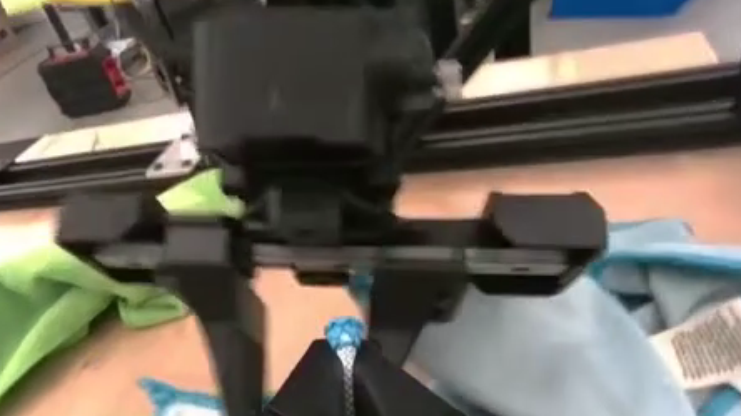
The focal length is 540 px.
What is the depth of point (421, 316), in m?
0.17
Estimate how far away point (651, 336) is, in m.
0.21
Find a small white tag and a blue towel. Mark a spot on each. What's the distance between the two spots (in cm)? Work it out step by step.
Small white tag: at (713, 350), depth ≈ 19.0 cm
Blue towel: at (546, 363), depth ≈ 20.5 cm
Gap across the image ≈ 5.3 cm
Depth gap = 20.5 − 19.0 = 1.5 cm
Distance = √(gap across the image² + depth gap²) = √(5.3² + 1.5²) = 5.5 cm
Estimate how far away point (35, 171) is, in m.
0.61
